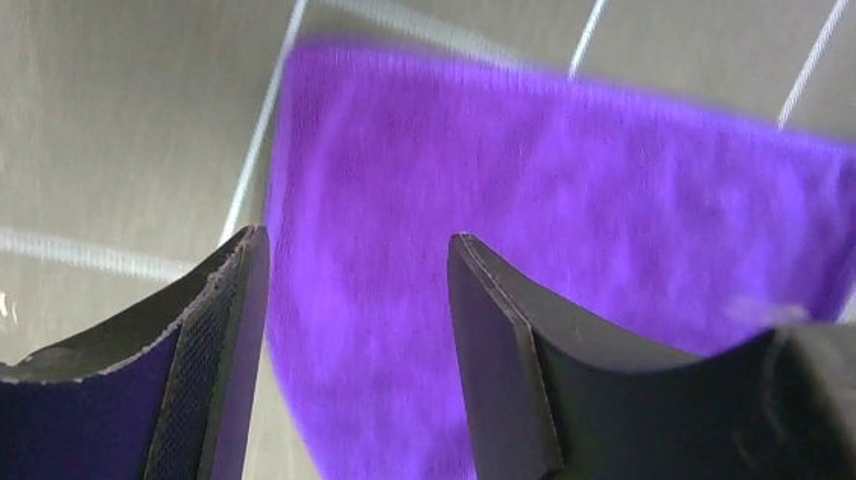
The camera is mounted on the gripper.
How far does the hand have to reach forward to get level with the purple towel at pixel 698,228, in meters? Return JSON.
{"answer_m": 0.066}
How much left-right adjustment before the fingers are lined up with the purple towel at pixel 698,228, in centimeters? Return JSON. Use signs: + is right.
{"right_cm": 15.0}
